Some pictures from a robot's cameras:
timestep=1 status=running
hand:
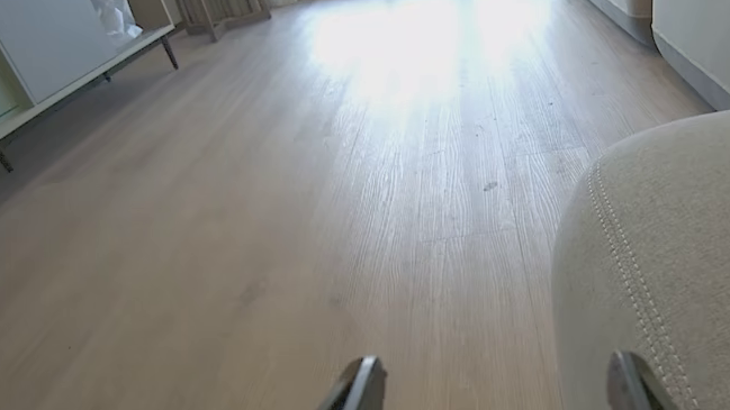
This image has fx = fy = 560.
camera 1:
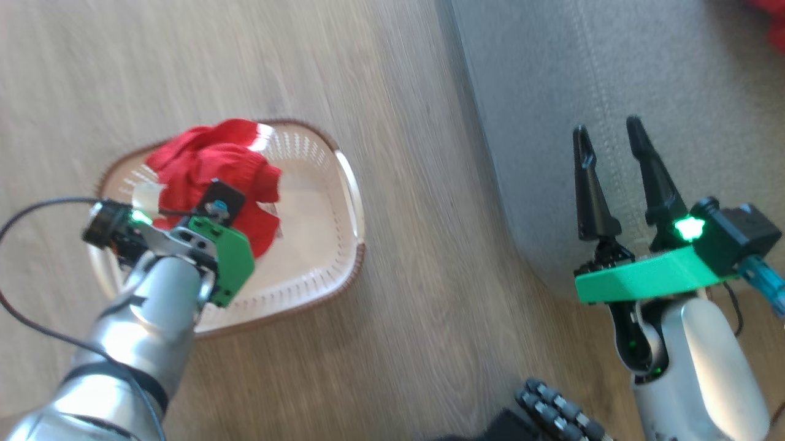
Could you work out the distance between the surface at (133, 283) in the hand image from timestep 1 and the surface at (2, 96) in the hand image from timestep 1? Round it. 0.9 m.
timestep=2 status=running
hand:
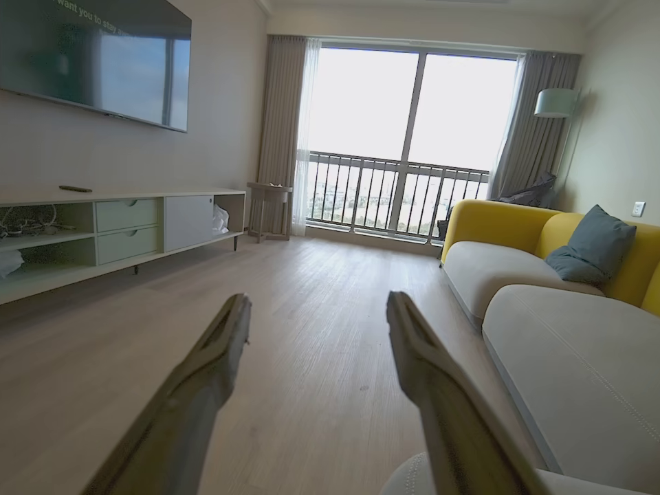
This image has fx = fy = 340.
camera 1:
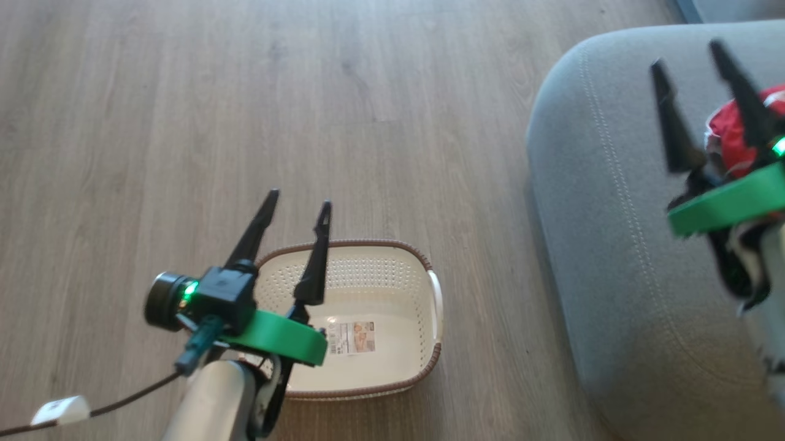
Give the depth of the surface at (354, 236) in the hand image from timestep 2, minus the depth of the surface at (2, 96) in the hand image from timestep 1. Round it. 1.9 m.
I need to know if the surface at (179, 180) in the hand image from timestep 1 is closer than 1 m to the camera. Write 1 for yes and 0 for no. 0
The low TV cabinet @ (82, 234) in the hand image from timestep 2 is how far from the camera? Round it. 1.4 m.
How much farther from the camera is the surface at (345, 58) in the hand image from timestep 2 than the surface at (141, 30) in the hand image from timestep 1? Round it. 1.0 m.
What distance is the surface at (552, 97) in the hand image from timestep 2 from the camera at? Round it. 2.8 m.
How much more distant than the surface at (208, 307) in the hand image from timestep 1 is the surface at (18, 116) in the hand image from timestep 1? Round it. 0.7 m.
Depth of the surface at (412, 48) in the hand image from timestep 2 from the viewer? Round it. 3.2 m.
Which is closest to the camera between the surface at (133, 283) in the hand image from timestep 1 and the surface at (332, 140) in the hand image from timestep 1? The surface at (133, 283) in the hand image from timestep 1.
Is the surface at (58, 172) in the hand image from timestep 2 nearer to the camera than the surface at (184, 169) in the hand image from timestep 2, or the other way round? The surface at (58, 172) in the hand image from timestep 2.
